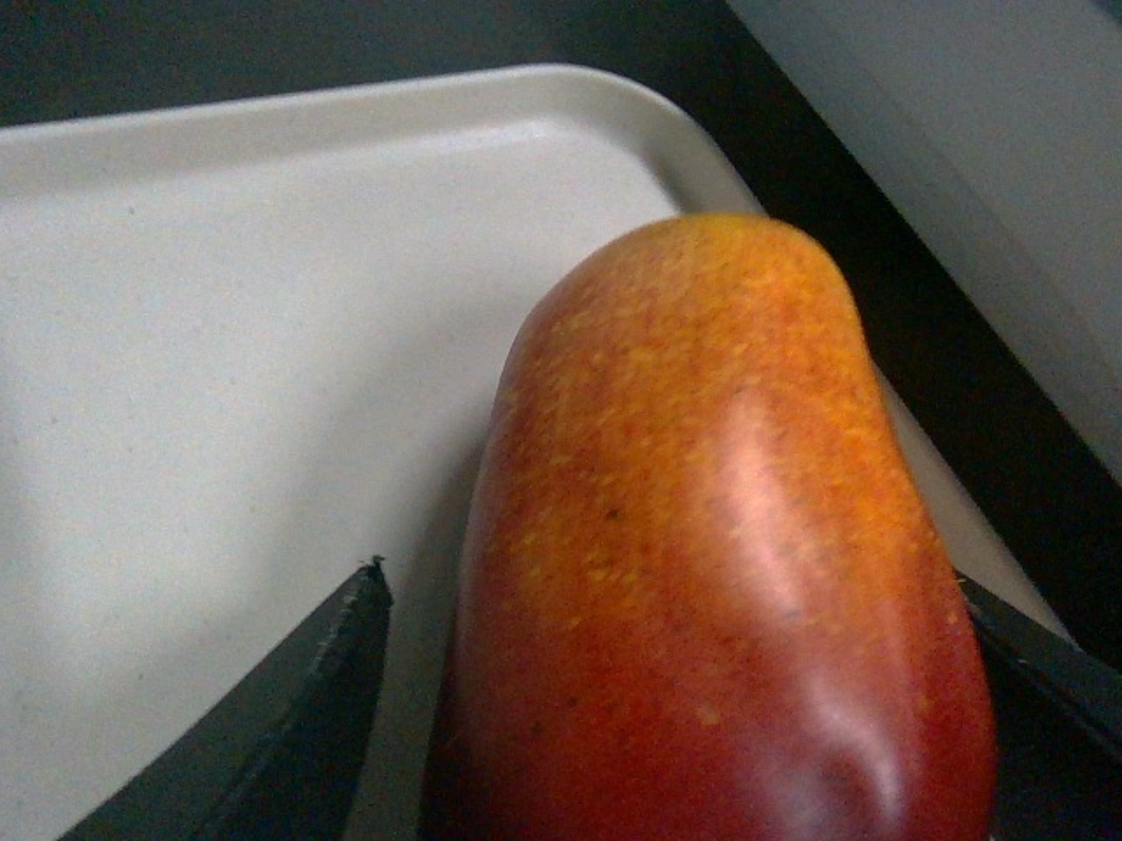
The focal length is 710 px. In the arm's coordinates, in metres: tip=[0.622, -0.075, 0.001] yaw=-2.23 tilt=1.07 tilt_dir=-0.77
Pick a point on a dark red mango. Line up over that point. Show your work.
Dark red mango: pixel (721, 579)
Where the gripper would land: (638, 594)
Error right in the picture ≈ -0.003 m
Error up in the picture ≈ -0.011 m (as if seen from straight overhead; perspective puts the point's pixel above the landing spot)
Picture right, in the arm's axes = (cos(yaw), sin(yaw)) = (cos(-2.23), sin(-2.23)) = (-0.612, -0.790)
Picture up, in the arm's axes = (-sin(yaw), cos(yaw)) = (0.790, -0.612)
Move = error right × picture right + error up × picture up = -0.003 × (-0.612, -0.790) + (-0.011) × (0.790, -0.612) = (-0.007, 0.009) m
New position = tip + move = (0.622, -0.075) + (-0.007, 0.009) = (0.615, -0.066) m
Length of the move = √((-0.007)² + 0.009²) = 0.011 m
Already lined up (within 0.02 m)? 0.011 < 0.02, so yes
